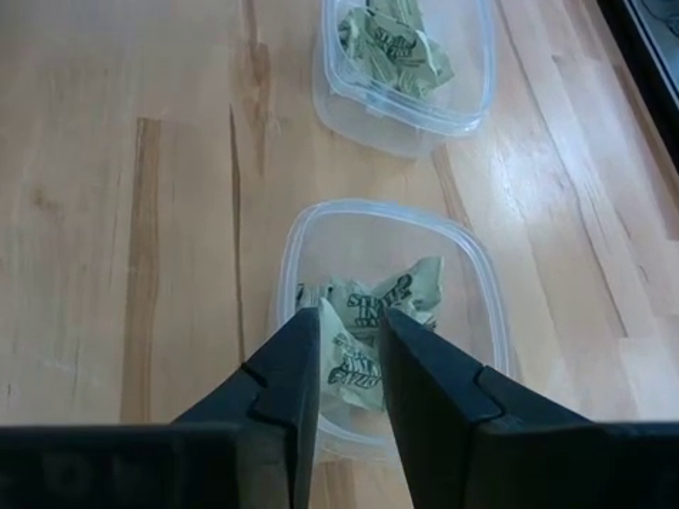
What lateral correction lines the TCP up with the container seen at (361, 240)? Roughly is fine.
right by 1 cm
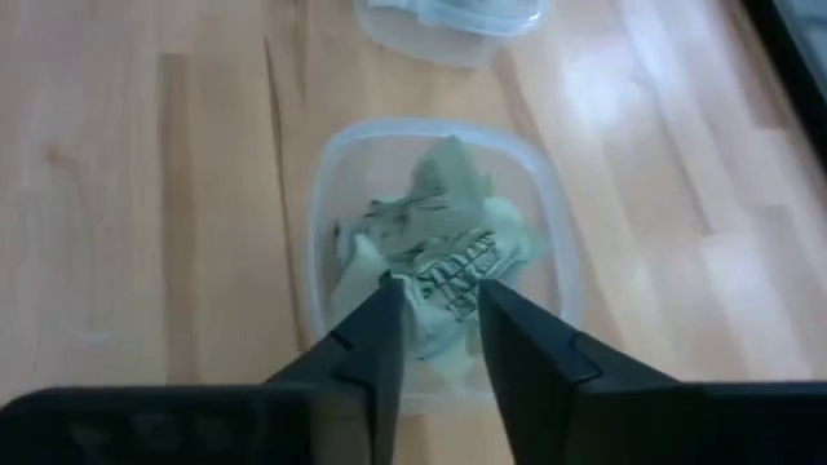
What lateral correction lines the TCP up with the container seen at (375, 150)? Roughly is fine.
left by 3 cm
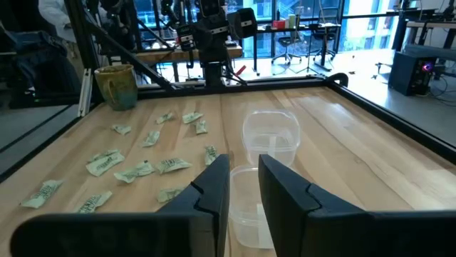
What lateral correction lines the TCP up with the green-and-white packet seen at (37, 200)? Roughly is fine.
left by 28 cm
